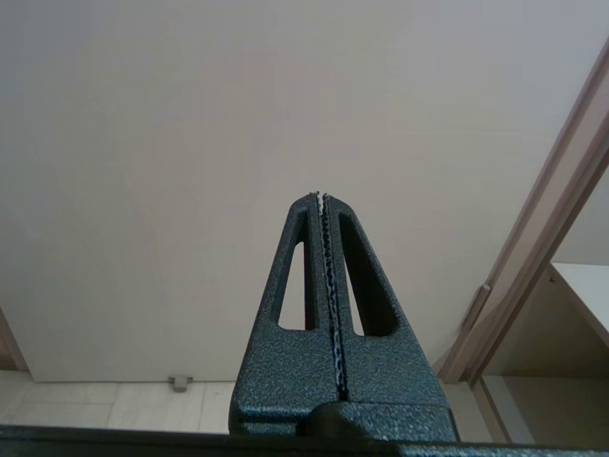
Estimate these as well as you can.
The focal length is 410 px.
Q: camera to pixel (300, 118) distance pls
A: ~57.1 cm
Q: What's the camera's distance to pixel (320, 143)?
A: ~59.7 cm
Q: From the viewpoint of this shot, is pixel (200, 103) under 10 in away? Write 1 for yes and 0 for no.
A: 0
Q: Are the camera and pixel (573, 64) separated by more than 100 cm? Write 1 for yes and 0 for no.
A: 0
